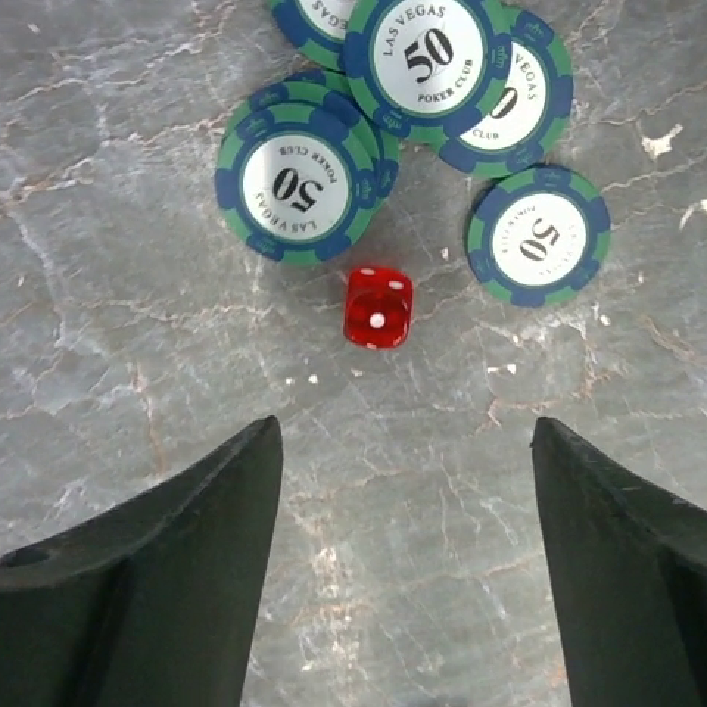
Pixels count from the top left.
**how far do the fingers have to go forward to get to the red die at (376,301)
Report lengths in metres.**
~0.040 meters

